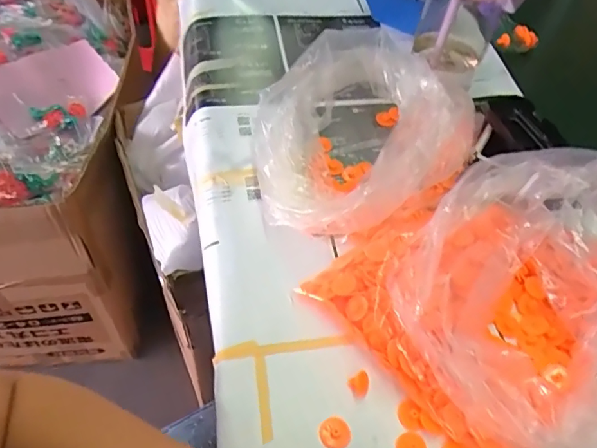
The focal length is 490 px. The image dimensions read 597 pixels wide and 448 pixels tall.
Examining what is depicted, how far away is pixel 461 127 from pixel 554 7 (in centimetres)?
84.9

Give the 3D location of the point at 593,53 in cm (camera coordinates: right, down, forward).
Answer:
(63.9, -37.0, 105.7)

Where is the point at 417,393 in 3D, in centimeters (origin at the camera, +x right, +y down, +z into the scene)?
(9.0, 12.8, 36.9)

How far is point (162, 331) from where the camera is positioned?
1.050 metres

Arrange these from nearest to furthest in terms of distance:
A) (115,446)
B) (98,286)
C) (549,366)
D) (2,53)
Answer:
(115,446), (549,366), (98,286), (2,53)

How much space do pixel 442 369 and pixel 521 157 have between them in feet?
0.630

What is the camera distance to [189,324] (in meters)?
0.715

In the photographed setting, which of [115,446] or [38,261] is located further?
[38,261]

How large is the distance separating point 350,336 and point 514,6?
362 mm

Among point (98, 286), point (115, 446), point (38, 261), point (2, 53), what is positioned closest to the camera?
point (115, 446)

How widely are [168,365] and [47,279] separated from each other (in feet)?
1.514

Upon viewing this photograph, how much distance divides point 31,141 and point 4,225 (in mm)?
189

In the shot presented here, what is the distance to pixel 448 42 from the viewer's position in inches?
22.58

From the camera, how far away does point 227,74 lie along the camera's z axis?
1.987 feet

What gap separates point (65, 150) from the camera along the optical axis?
79.3 cm

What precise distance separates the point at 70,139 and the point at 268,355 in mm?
590

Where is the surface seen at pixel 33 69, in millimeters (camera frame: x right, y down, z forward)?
(-473, -276, 870)

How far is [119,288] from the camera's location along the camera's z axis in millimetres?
937

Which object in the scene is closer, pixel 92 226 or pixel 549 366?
pixel 549 366

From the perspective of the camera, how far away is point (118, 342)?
1.056 m

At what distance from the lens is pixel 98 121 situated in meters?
0.852

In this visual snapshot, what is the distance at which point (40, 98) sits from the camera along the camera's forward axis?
915 millimetres
